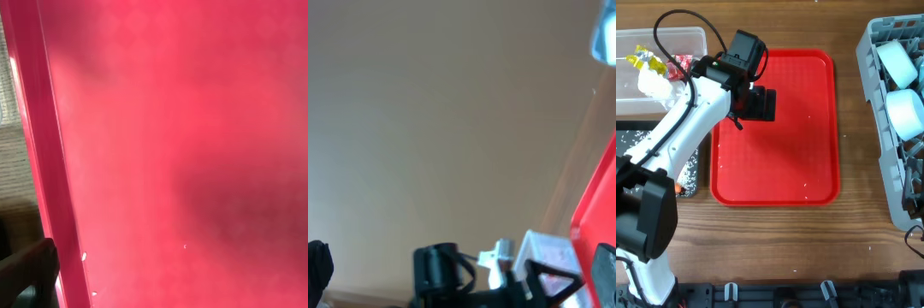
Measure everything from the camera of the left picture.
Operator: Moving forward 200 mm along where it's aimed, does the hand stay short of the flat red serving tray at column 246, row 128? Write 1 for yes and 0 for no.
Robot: 0
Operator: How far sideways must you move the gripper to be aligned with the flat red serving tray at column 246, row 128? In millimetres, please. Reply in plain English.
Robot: The left/right displacement of the flat red serving tray at column 246, row 128 relative to the tool tip is 35 mm right.
